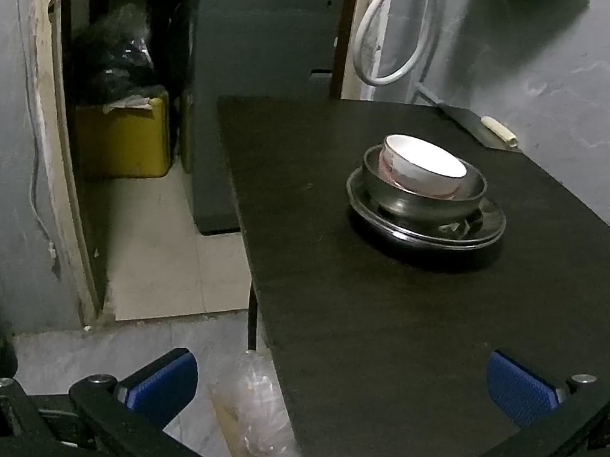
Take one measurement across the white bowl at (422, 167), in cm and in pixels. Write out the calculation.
Physical size ≈ 8.1 cm
Endpoints: (382, 151), (461, 183)
Apparent size = √((461 − 382)² + (183 − 151)²) = 85 px
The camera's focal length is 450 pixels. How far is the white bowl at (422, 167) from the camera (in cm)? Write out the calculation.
Distance = focal length × physical size / apparent size = 450 × 8.1 / 85 = 42.9 cm
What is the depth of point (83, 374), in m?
1.041
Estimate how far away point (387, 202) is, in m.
0.415
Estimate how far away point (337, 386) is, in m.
0.285
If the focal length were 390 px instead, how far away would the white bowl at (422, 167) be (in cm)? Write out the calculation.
Distance = focal length × physical size / apparent size = 390 × 8.1 / 85 = 37.2 cm
